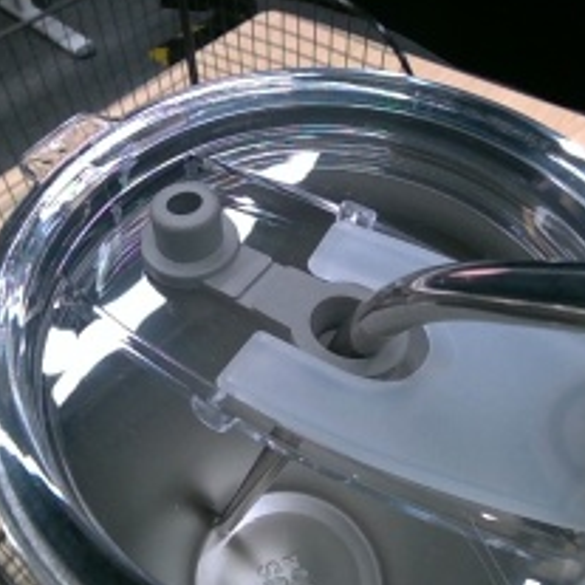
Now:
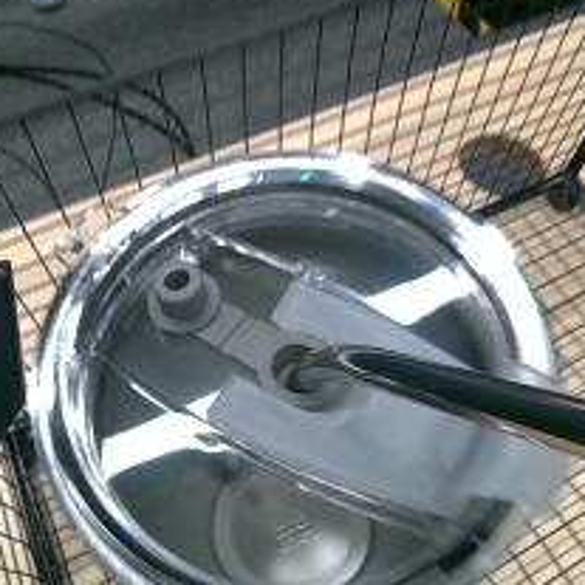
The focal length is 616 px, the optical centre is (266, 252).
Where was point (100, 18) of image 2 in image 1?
out of view
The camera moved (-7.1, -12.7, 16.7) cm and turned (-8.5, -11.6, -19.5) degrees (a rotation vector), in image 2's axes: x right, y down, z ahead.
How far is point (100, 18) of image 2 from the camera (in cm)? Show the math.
Same point in image 1: out of view, so can't triangulate
Estimated depth ~ 144.9 cm
